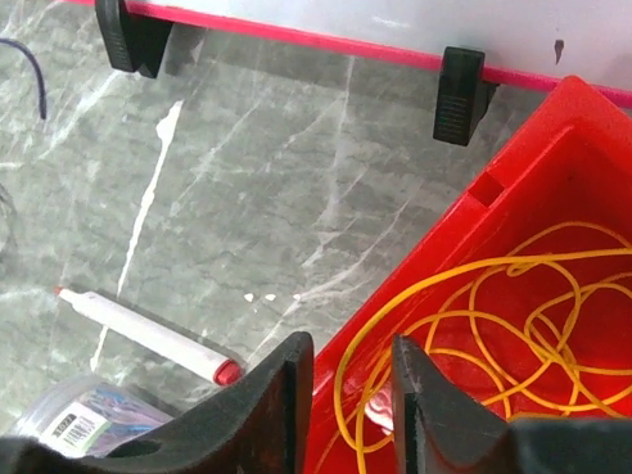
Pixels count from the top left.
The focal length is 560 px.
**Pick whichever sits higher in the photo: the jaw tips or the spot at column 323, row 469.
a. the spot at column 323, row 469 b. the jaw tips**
b. the jaw tips

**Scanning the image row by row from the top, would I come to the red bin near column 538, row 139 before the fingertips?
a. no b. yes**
b. yes

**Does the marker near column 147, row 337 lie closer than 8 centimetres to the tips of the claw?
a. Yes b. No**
b. No

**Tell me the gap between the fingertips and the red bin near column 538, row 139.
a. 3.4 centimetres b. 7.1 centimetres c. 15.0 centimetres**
b. 7.1 centimetres

